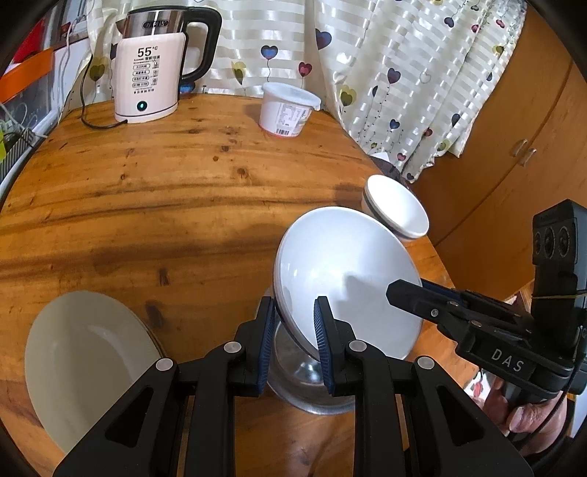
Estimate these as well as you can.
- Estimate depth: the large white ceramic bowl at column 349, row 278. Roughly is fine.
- The depth is 18cm.
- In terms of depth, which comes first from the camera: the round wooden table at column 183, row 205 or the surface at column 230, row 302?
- That's the surface at column 230, row 302.
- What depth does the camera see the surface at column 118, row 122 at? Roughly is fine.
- Around 29cm.
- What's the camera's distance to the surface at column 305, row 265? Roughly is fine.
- About 16cm.
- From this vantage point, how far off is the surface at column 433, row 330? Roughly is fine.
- Approximately 26cm.
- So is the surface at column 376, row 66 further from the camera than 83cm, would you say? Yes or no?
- no
